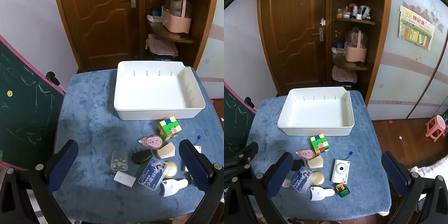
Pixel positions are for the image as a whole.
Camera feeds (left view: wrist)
Prompt: Find the distance between the beige box at (166, 151) and the camera. No need to be exact. Say it as you would aloud.
Response: three hundred forty-one millimetres

Prompt: Work out whether the blue-covered table at (91, 116) or the black case at (142, 156) is the more distant one.
Response: the blue-covered table

Prompt: For this image, determine the depth of the blue card holder at (152, 173). No need to be exact. Say it as you would aloud.
Response: two hundred ninety-four millimetres

Prompt: Quick check: how far is the blue card holder at (152, 173) from the white charger at (124, 179)? No need to be exact. Say it as you would aloud.
Response: seventy-nine millimetres

Prompt: How far away does the pink tape dispenser at (152, 142) sit from the point where this was shot? No need to be exact. Say it as you would aloud.
Response: three hundred sixty-eight millimetres

Prompt: What's the depth of the white scoop at (172, 186) in this frame? No need to be exact. Say it as you would aloud.
Response: two hundred eighty-two millimetres

Prompt: between the empty white bin at (194, 103) and the white charger at (124, 179) which is further from camera
Response: the empty white bin

